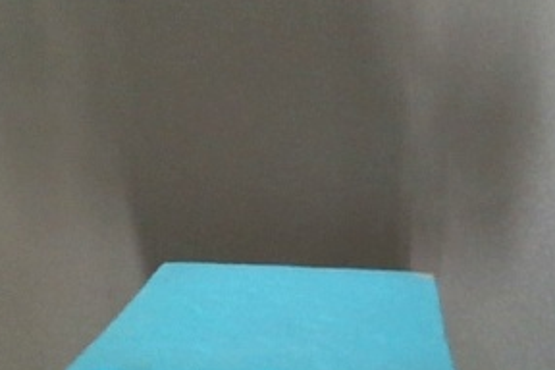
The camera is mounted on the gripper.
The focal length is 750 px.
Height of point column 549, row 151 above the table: 0.0 centimetres
